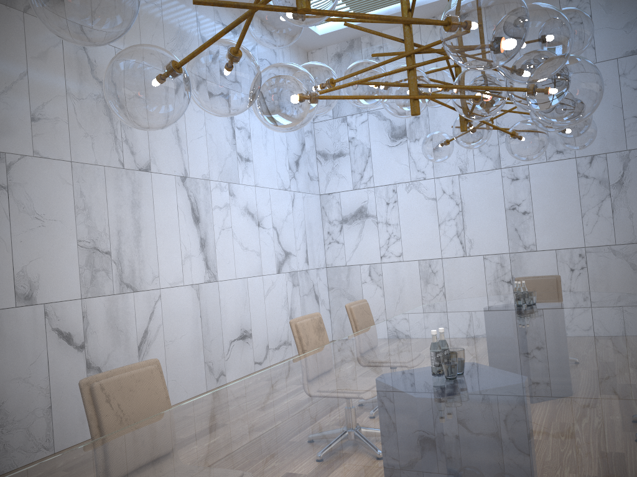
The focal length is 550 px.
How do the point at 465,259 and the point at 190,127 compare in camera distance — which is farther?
the point at 465,259

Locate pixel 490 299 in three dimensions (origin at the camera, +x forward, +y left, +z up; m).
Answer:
(5.79, -1.81, -0.64)

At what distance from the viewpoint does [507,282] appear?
8083mm

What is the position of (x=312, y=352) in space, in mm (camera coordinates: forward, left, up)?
(3521, 38, -729)

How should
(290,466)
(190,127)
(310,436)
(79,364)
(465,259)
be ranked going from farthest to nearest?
(465,259) → (190,127) → (79,364) → (310,436) → (290,466)

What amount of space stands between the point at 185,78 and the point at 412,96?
3.55 ft

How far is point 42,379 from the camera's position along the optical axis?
4558 millimetres

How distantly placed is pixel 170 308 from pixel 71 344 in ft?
4.22

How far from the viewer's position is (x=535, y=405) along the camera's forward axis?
6.55 feet

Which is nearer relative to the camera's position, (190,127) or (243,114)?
(190,127)

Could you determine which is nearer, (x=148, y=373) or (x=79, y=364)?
(x=148, y=373)

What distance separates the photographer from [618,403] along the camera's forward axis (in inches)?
76.1

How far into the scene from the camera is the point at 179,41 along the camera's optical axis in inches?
257

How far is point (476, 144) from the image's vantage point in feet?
13.0

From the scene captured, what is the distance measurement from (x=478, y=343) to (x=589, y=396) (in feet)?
4.17

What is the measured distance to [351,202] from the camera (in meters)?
9.20

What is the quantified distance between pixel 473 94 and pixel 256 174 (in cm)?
528

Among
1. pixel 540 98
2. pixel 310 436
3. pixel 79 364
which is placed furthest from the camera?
pixel 79 364

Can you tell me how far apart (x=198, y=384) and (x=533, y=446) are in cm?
517

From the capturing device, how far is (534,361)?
2.72m

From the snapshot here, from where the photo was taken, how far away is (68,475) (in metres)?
1.70

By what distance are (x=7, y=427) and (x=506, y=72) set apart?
14.2ft

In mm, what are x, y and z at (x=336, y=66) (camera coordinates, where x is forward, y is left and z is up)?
(9304, -299, 2901)
